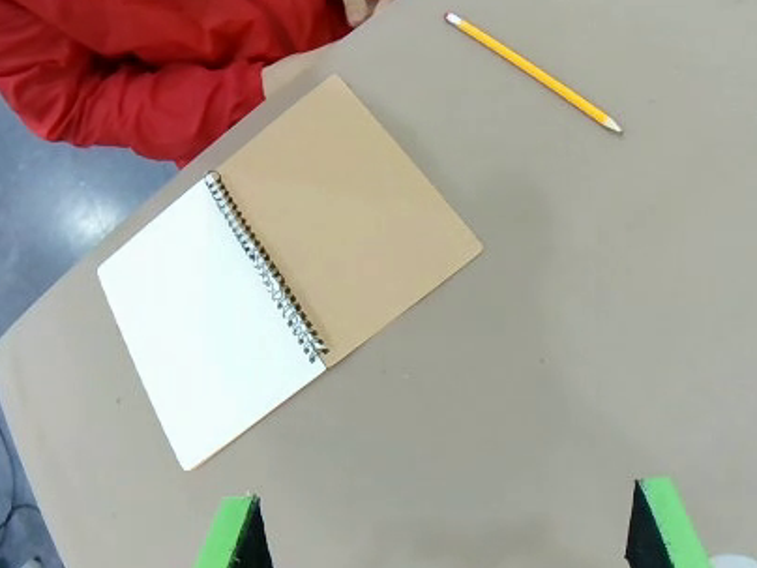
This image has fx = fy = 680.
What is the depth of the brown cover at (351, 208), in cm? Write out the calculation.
Real size: about 12.9 cm
Edge pixels: (280, 267), (410, 160)
Size in pixels = sqrt((410 - 280)^2 + (267 - 160)^2) = 168 px
Distance = focal length * real size / size in pixels = 680 * 12.9 / 168 = 52.2 cm
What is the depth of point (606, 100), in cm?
47.2
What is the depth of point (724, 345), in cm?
39.8
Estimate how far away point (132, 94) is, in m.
0.61
